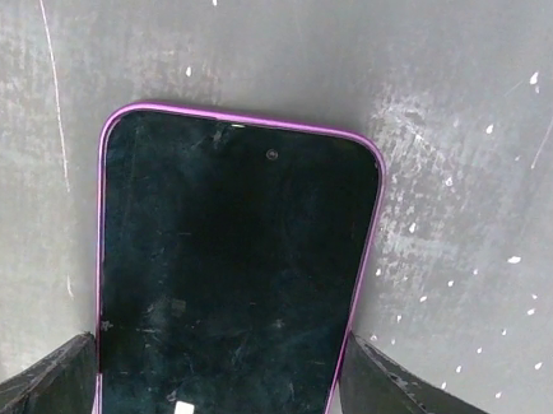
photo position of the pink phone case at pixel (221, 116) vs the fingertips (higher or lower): higher
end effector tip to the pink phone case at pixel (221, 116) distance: 65 millimeters
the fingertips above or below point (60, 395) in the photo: above
